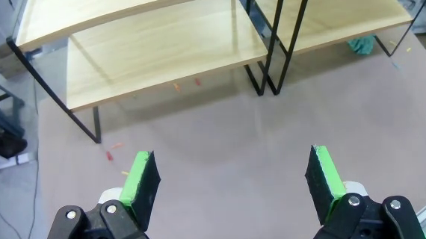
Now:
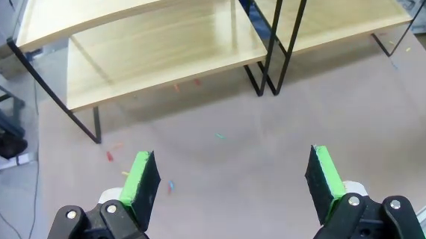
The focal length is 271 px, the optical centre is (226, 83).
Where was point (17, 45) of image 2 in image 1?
[17, 44]
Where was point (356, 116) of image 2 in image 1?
[357, 116]
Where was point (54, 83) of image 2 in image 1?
[53, 82]
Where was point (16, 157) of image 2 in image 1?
[15, 157]
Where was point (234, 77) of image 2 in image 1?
[234, 77]
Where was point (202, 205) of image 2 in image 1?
[202, 205]
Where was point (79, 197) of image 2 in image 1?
[79, 197]
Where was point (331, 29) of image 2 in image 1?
[332, 29]
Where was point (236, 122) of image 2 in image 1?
[236, 122]
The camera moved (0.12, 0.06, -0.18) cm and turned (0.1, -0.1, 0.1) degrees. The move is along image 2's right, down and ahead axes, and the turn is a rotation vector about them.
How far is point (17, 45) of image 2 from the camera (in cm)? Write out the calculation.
In image 1: (17, 44)
Lens distortion: too large to triangulate
Estimated depth ≈ 30.0 cm
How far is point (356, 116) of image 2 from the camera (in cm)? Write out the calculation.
In image 1: (357, 116)
Lens distortion: too large to triangulate
Estimated depth ≈ 62.0 cm
